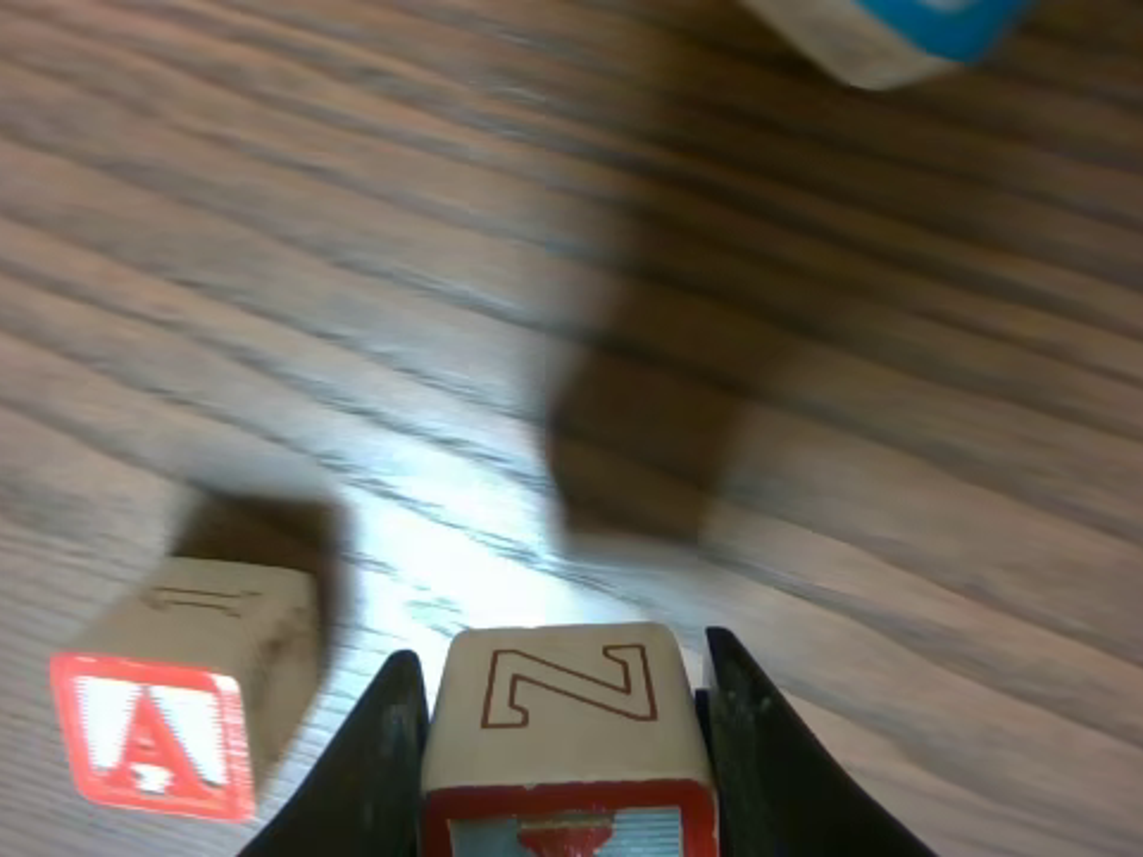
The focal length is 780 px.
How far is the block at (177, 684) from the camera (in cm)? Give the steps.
Actual span ~ 4.1 cm
Edges: (50, 670), (307, 700)
Span in pixels = sqrt((307 - 50)**2 + (700 - 670)**2) = 259 px
Depth = focal length * actual span / span in pixels = 780 * 4.1 / 259 = 12.3 cm
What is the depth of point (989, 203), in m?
0.107
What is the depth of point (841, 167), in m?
0.108
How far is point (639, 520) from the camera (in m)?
0.129
